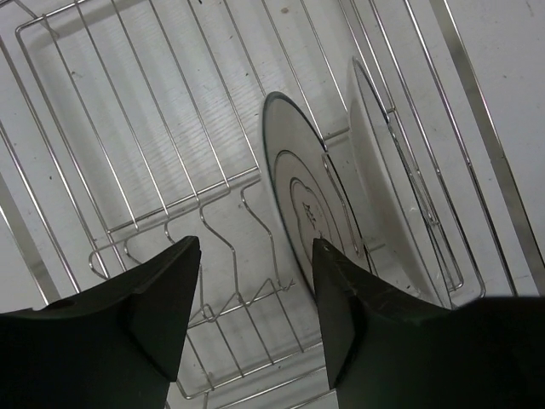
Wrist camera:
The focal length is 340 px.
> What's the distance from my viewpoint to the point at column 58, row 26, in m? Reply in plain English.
The depth of the point at column 58, row 26 is 0.311 m.
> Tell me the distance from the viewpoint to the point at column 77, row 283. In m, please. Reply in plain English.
Along the camera's viewing axis, the point at column 77, row 283 is 0.325 m out.
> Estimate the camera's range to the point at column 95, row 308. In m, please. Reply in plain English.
From the viewpoint of this photo, the point at column 95, row 308 is 0.070 m away.
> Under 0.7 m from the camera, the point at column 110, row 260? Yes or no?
Yes.
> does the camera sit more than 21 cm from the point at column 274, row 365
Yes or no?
Yes.
